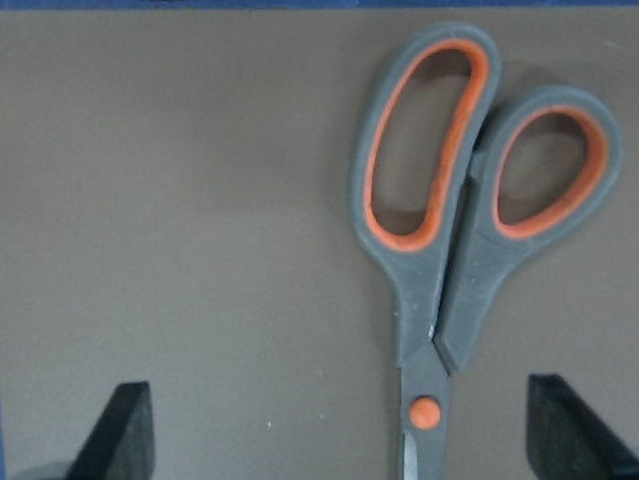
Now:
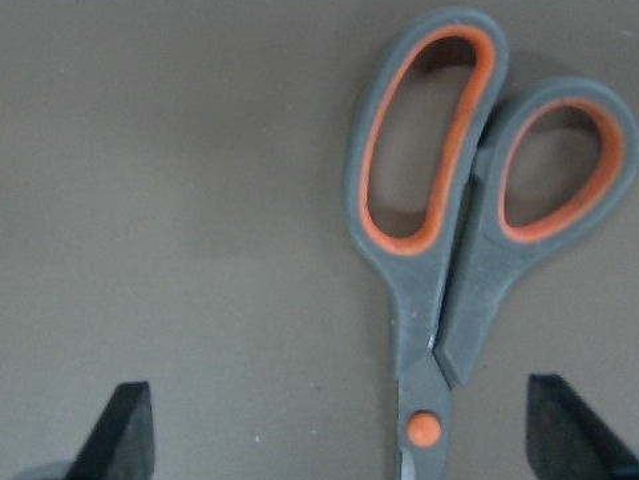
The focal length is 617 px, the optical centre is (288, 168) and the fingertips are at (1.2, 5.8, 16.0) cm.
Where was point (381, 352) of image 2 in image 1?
[384, 341]
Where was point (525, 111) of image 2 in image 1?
[516, 117]
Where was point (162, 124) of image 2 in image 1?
[179, 131]
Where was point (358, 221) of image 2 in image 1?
[362, 220]
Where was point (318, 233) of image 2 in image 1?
[325, 231]
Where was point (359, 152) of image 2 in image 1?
[363, 157]
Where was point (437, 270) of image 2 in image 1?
[436, 265]
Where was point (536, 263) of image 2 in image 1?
[527, 258]
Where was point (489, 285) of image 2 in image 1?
[484, 278]
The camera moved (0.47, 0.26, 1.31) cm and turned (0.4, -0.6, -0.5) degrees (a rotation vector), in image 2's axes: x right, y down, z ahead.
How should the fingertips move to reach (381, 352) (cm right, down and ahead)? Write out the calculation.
Match in image 1: (384, 341)
Lens distortion: small
Corrected for the turn = (384, 341) rotated by (-0.4, 0.6, 0.5) degrees = (389, 347)
Shift in x = 389 - 381 = 8 px, too small to triangulate
Estimated depth ≈ 18.7 cm
Right of the camera = (x - centre x) × depth / focal length = (381 - 288) × 18.7 / 617 = 2.8 cm
Down from the camera = (y - centre y) × depth / focal length = (352 - 168) × 18.7 / 617 = 5.6 cm
Offset = (right, down, depth) - fingertips = (2.8, 5.6, 18.7) - (1.2, 5.8, 16.0) = (1.6, -0.2, 2.7) cm
Between the fingers? no
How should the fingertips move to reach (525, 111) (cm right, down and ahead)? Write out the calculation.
Match in image 1: (516, 117)
Lens distortion: small, but the shift is too small to rely on once the turn is undone
Estimated depth ≈ 16.8 cm
Right of the camera = (x - centre x) × depth / focal length = (525 - 288) × 16.8 / 617 = 6.5 cm
Down from the camera = (y - centre y) × depth / focal length = (111 - 168) × 16.8 / 617 = -1.6 cm
Offset = (right, down, depth) - fingertips = (6.5, -1.6, 16.8) - (1.2, 5.8, 16.0) = (5.3, -7.4, 0.8) cm
Between the fingers? no
